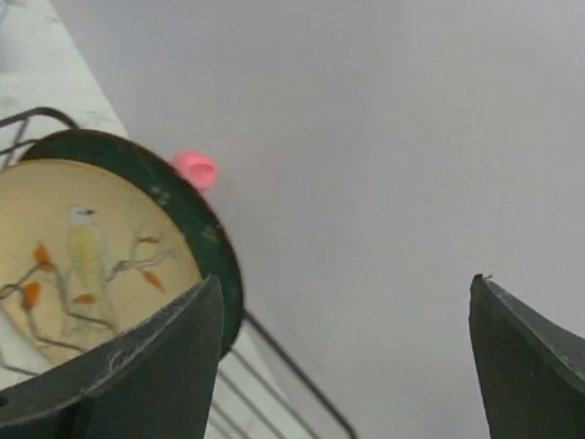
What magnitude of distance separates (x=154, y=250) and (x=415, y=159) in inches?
8.93

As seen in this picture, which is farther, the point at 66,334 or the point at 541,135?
the point at 66,334

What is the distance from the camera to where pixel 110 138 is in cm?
39.8

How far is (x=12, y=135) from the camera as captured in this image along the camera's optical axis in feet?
1.909

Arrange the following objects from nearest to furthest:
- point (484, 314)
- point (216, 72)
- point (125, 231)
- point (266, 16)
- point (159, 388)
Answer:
1. point (159, 388)
2. point (484, 314)
3. point (125, 231)
4. point (266, 16)
5. point (216, 72)

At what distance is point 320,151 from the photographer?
542mm

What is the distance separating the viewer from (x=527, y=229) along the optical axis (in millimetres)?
447

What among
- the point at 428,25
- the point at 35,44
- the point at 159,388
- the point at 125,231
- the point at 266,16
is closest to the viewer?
the point at 159,388

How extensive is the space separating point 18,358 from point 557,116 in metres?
0.465

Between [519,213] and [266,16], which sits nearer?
[519,213]

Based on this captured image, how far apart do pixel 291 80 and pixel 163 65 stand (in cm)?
16.5

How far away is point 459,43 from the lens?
44.0 cm

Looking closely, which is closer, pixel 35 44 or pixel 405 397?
pixel 405 397

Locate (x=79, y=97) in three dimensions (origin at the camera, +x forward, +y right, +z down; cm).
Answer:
(66.1, -23.4, -13.5)

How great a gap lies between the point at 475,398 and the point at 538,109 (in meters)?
0.267

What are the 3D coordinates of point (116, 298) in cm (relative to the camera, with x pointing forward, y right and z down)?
(44.8, -13.1, 6.0)

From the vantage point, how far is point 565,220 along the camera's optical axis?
427 mm

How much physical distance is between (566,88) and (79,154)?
347mm

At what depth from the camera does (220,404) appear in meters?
0.582

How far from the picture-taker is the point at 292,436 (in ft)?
2.031

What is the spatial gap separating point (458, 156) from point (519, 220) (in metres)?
0.073

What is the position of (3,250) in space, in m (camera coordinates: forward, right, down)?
(0.458, -0.218, 0.023)

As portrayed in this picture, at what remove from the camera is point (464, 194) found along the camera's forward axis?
0.470 meters
